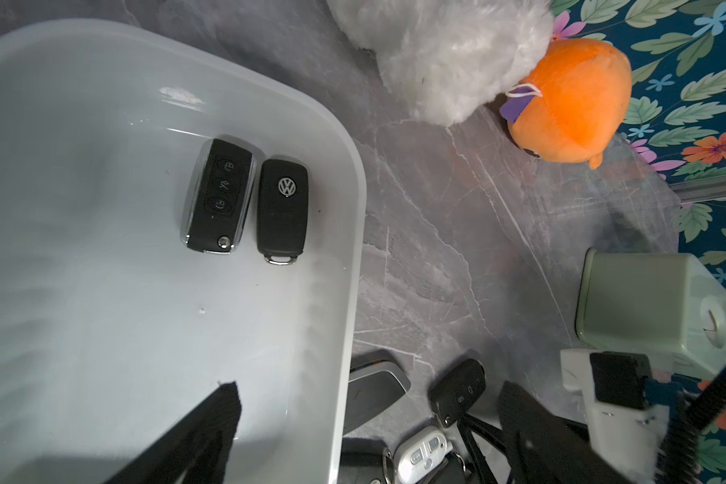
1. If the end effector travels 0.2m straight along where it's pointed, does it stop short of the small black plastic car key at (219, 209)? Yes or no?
no
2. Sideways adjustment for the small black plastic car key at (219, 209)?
left by 0.097m
